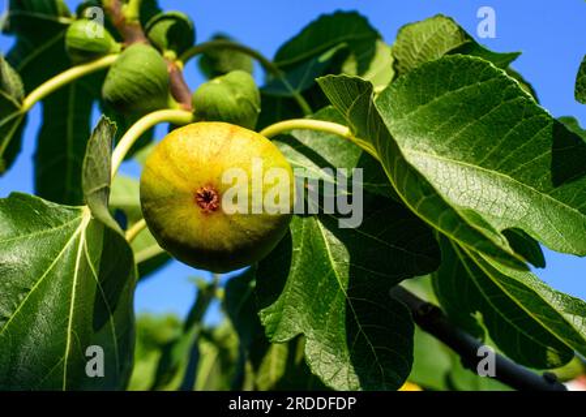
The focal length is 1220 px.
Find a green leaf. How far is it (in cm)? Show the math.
Position in the image: (407, 175)
Opposite edges: (324, 78), (517, 266)
Apparent size = sqrt((517 - 324)^2 + (266 - 78)^2) = 269 px
Physical size ≈ 9.0 cm
Distance = focal length * physical size / apparent size = 1220 * 9.0 / 269 = 40.8 cm
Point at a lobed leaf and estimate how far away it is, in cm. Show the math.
Position in the image: (347, 295)
Opposite edges: (332, 387), (377, 198)
Apparent size = sqrt((377 - 332)^2 + (387 - 198)^2) = 194 px
Physical size ≈ 7.3 cm
Distance = focal length * physical size / apparent size = 1220 * 7.3 / 194 = 45.9 cm
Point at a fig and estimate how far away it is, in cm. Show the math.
Position in the image: (217, 196)
Opposite edges: (144, 167), (289, 222)
Apparent size = sqrt((289 - 144)^2 + (222 - 167)^2) = 155 px
Physical size ≈ 5.2 cm
Distance = focal length * physical size / apparent size = 1220 * 5.2 / 155 = 40.9 cm
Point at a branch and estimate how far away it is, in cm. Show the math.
Position in the image: (471, 345)
Opposite edges: (390, 292), (565, 390)
Apparent size = sqrt((565 - 390)^2 + (390 - 292)^2) = 201 px
Physical size ≈ 8.5 cm
Distance = focal length * physical size / apparent size = 1220 * 8.5 / 201 = 51.6 cm
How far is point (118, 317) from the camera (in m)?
0.47
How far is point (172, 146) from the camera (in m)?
0.42
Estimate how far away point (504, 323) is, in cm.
50.7
